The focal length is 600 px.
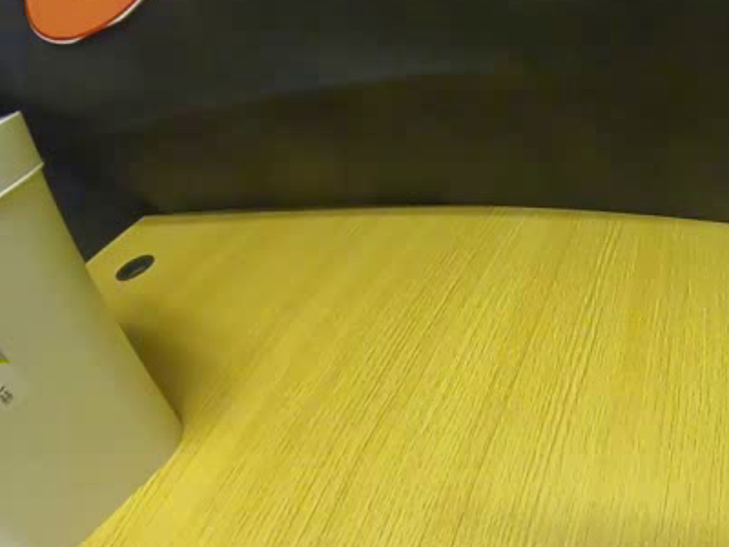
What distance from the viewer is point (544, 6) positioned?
39.5cm

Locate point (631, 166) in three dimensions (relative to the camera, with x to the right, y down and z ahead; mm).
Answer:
(223, -115, 464)

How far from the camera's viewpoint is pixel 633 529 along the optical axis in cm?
24.4

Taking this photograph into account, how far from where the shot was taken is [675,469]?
0.268m

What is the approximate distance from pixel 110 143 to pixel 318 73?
1.103 feet

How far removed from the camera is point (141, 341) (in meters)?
0.548

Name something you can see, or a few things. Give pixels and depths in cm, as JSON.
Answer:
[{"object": "bare wooden desktop", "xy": [542, 454], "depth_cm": 30.6}]

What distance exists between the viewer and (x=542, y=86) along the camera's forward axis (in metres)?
0.444

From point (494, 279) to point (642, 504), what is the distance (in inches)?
10.04

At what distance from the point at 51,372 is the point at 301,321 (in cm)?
22.5

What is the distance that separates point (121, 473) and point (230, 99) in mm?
415

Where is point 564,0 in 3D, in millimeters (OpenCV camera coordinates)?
(129, -246, 384)

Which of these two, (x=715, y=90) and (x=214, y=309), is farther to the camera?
(x=214, y=309)

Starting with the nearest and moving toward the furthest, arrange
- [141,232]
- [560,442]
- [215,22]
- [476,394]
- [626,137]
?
[560,442], [476,394], [626,137], [215,22], [141,232]

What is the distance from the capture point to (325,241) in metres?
0.607

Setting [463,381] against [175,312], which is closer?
[463,381]

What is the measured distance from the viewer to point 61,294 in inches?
12.57

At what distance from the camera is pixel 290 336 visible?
1.574 ft
